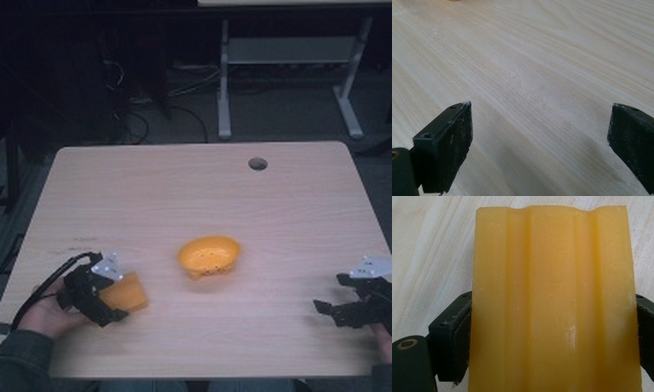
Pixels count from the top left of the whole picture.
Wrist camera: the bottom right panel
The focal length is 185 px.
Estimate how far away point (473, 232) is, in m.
0.116
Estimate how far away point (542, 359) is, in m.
0.070
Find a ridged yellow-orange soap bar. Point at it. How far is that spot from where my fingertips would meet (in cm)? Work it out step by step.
Where the fingertips would meet: at (549, 300), depth ≈ 11.2 cm
Ridged yellow-orange soap bar: at (552, 293), depth ≈ 8.1 cm
Forward = object depth - fingertip depth = 8.1 - 11.2 = -3.1 cm
Right of the fingertips ≈ -0.2 cm
Down from the fingertips ≈ -0.5 cm
Distance = sqrt(forward^2 + right^2 + down^2) = sqrt((-3.1)^2 + (-0.2)^2 + (-0.5)^2) = 3.1 cm
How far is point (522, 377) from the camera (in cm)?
7.8
